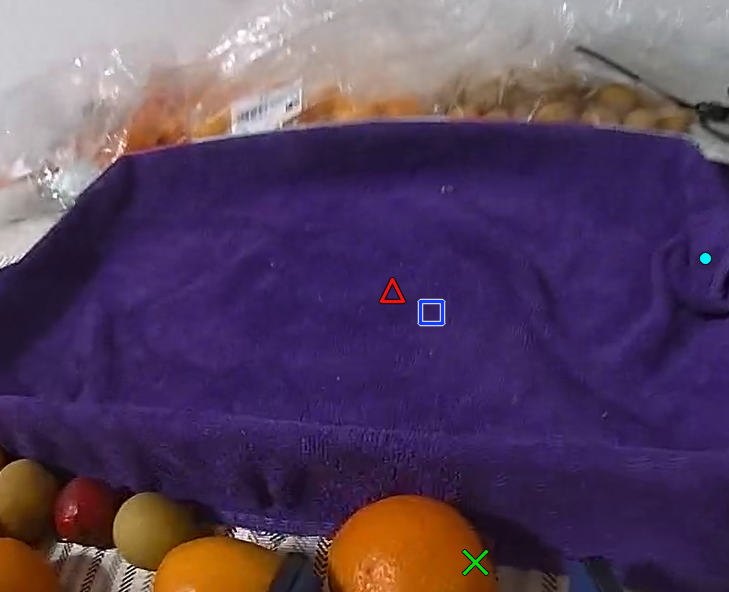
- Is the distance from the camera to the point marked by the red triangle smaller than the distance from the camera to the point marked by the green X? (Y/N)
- N
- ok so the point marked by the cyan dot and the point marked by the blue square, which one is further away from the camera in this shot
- the point marked by the blue square
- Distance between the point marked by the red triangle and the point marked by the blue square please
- 2.3 centimetres
